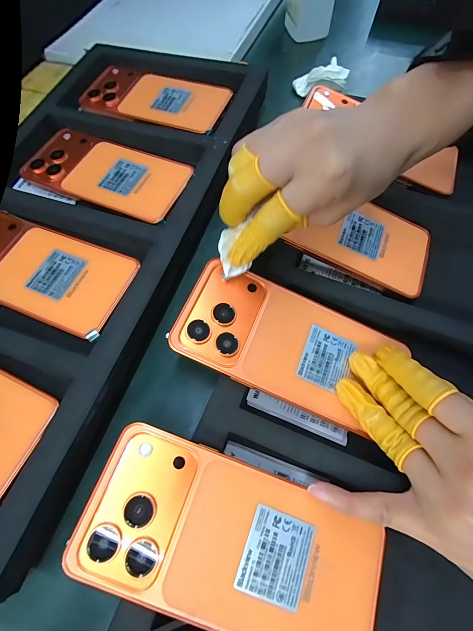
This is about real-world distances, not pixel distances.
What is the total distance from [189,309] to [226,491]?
110 mm

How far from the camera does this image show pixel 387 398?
0.189 metres

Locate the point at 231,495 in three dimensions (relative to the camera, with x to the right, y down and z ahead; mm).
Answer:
(-3, 100, 170)

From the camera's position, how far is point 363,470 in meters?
0.178

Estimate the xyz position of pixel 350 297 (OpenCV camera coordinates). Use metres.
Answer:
(0.086, -0.014, 0.229)

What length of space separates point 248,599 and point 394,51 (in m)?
0.615

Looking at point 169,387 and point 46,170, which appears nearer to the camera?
point 169,387

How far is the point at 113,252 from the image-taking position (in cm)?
25.3

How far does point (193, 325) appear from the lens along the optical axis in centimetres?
19.8

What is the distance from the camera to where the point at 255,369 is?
0.197 m

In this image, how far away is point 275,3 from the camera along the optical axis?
42.0 centimetres

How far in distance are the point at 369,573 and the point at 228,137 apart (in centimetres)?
35.2

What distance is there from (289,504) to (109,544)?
0.096 metres

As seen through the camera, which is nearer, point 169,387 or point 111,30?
point 169,387

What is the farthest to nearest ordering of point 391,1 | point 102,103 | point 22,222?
point 391,1, point 102,103, point 22,222

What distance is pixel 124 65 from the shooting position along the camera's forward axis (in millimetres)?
354

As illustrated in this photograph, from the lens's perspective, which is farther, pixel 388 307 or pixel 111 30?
pixel 111 30

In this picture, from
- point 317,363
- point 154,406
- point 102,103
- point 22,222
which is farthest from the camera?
point 102,103

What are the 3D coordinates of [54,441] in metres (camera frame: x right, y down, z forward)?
(-0.109, 0.075, 0.182)

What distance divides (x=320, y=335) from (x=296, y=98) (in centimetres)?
33.1

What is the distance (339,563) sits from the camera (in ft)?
0.563

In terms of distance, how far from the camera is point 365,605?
0.544 ft
